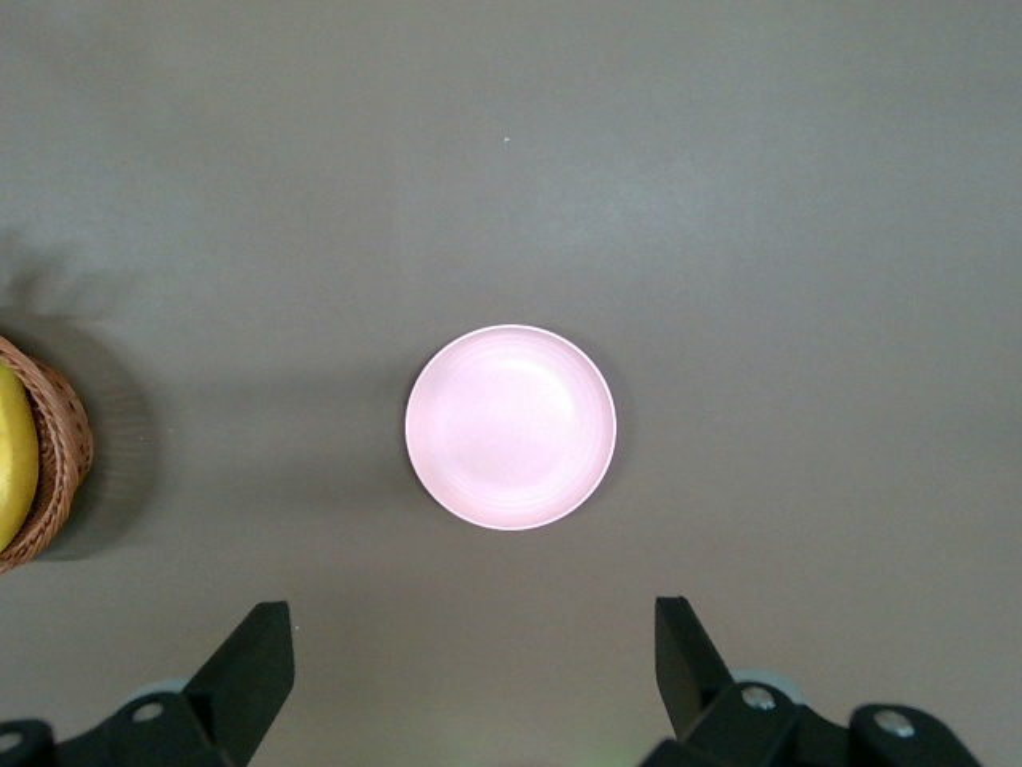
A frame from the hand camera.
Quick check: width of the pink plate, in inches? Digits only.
7.8
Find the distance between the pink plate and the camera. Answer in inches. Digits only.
23.4
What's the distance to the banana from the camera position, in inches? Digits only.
21.7
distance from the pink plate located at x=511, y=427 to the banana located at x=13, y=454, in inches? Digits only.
17.7
